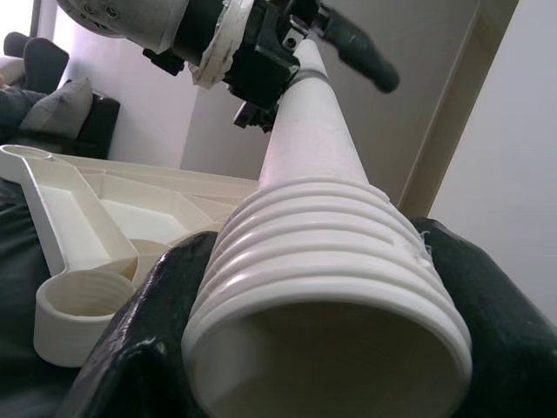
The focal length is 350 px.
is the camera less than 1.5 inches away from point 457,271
No
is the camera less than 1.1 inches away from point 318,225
No
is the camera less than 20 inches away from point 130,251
Yes
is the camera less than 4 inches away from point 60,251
No
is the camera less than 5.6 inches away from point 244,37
No
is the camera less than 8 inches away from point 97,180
No
